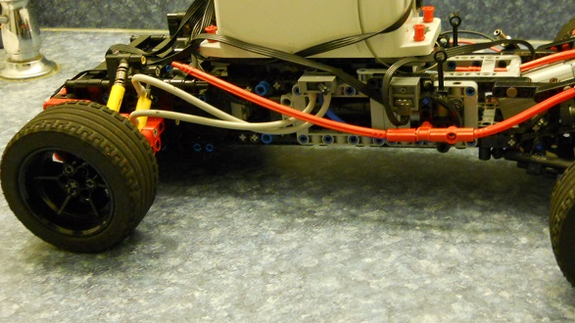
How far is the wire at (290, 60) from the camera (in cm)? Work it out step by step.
Endpoints: (215, 37), (382, 99)
True size ≈ 10.9 cm
Size in pixels = sqrt((382 - 215)^2 + (99 - 37)^2) = 178 px
Focal length ≈ 840 px
Depth = focal length * true size / size in pixels = 840 * 10.9 / 178 = 51.4 cm
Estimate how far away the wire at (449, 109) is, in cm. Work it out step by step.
Endpoints: (431, 96), (461, 126)
True size ≈ 2.6 cm
Size in pixels = sqrt((461 - 431)^2 + (126 - 96)^2) = 42 px
Depth = focal length * true size / size in pixels = 840 * 2.6 / 42 = 52.0 cm
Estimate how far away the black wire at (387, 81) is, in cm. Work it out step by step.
Endpoints: (417, 56), (396, 126)
True size ≈ 4.3 cm
Size in pixels = sqrt((417 - 396)^2 + (126 - 56)^2) = 73 px
Depth = focal length * true size / size in pixels = 840 * 4.3 / 73 = 49.5 cm
